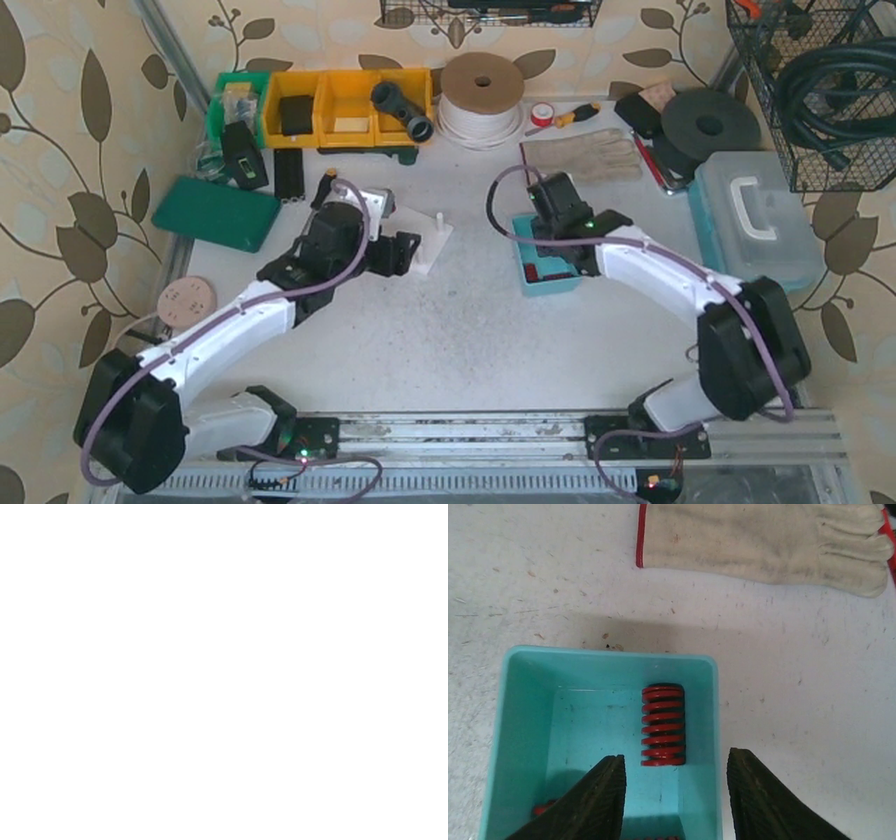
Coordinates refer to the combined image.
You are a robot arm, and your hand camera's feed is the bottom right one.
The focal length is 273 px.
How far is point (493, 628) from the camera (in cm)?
19.7
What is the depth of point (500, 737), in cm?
12.2
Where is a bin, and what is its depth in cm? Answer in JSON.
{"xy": [525, 715], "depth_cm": 14.8}
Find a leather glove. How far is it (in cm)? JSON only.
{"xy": [763, 535], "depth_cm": 23.9}
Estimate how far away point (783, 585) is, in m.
0.26
